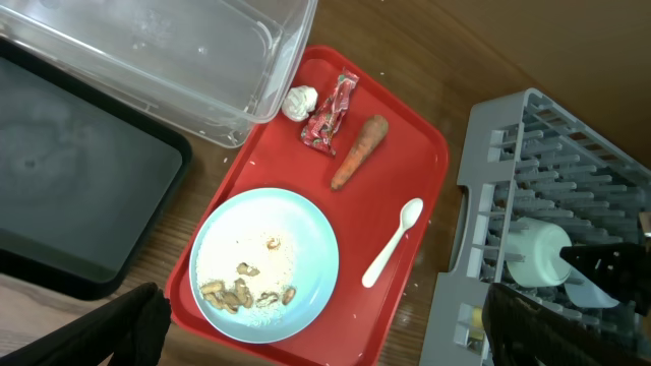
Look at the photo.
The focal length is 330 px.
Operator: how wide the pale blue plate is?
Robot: Around 0.183 m.
